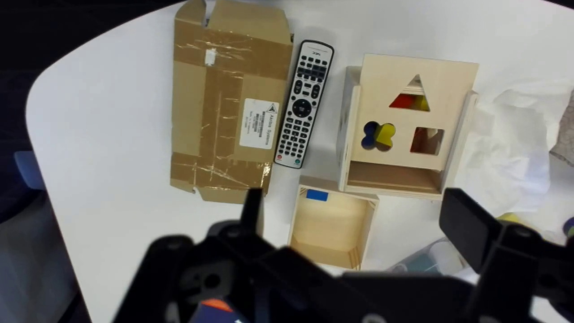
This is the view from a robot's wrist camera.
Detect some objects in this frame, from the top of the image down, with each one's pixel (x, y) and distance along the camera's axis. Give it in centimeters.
black remote control: [314, 62], 47.9 cm
brown cardboard box: [230, 72], 45.8 cm
yellow toy block: [421, 103], 40.3 cm
wooden shape sorter box: [403, 129], 40.2 cm
yellow toy block: [383, 134], 40.9 cm
white plastic bag: [504, 167], 48.0 cm
wooden shape sorter box: [330, 226], 61.3 cm

